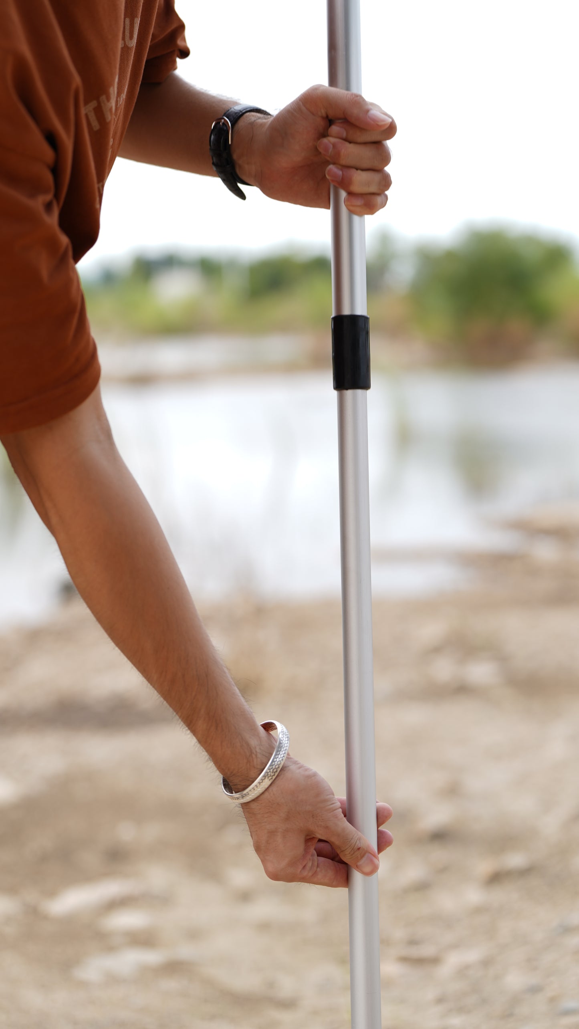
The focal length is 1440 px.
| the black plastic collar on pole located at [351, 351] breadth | 1.1 inches. |
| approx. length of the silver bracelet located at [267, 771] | 2.5 inches. |
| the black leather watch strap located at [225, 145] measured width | 0.7 inches. |
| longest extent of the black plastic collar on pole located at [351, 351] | 2.2 inches. |
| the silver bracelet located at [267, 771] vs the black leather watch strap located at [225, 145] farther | The black leather watch strap. |
